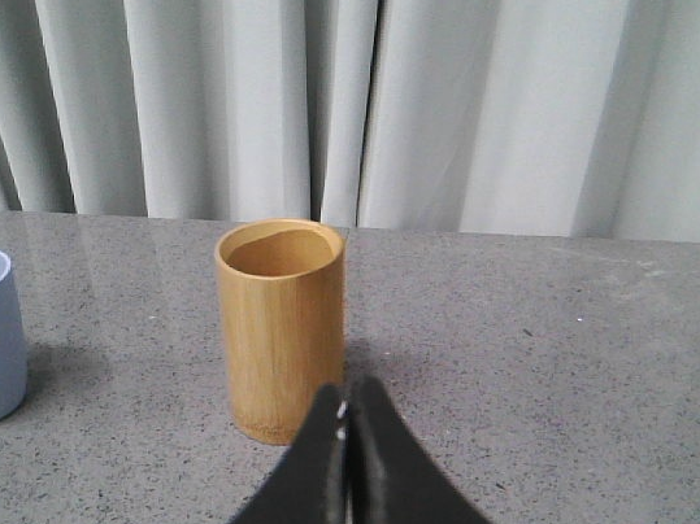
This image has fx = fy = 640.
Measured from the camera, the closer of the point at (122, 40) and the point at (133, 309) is the point at (133, 309).
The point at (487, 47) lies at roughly 653 millimeters from the camera.
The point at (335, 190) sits 701 millimeters from the camera.
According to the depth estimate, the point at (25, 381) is 452 millimeters from the camera.
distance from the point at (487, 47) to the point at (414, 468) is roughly 634 millimeters
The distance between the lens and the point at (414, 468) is 83 millimeters.
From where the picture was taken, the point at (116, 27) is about 678 millimeters away.
